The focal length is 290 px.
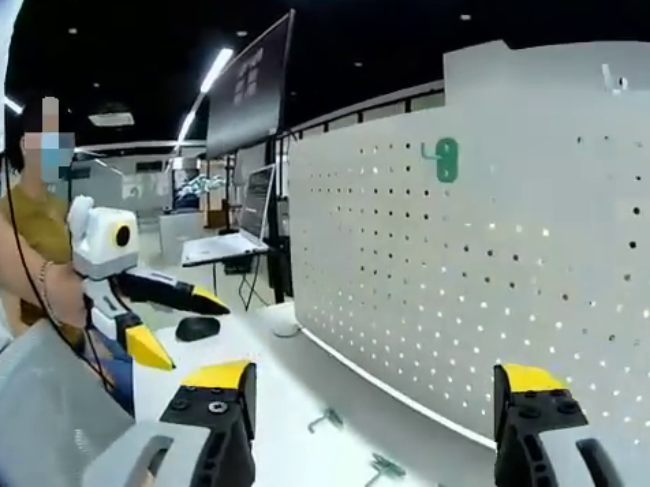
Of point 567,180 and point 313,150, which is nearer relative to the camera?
point 567,180

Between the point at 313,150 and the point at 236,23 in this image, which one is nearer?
the point at 313,150

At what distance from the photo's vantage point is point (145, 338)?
0.634 ft

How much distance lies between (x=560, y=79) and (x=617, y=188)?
275.9 centimetres

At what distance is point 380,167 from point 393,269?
125 millimetres

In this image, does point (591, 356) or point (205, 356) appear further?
point (205, 356)

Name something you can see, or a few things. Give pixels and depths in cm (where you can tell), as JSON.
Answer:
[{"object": "loose hooks", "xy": [384, 472], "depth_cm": 23.2}, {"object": "table", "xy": [286, 442], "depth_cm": 28.7}, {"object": "mounted hook", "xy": [444, 160], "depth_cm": 25.9}, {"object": "person", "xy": [33, 238]}, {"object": "pegboard", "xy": [531, 265], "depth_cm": 19.7}]

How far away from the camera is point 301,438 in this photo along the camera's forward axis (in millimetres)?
294

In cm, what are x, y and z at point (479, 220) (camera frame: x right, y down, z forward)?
(14.0, -2.1, 23.5)

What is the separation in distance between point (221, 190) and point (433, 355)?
458.8 cm

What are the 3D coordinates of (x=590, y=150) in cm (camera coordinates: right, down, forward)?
(19.5, -6.9, 13.9)

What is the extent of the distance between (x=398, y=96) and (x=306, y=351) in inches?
155.31

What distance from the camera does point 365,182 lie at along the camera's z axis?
0.362 m

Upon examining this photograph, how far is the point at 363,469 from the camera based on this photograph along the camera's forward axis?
240 millimetres

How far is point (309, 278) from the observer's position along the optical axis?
518 mm

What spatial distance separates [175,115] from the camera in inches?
167.49

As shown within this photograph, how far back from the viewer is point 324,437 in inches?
11.66

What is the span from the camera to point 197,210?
13.879ft
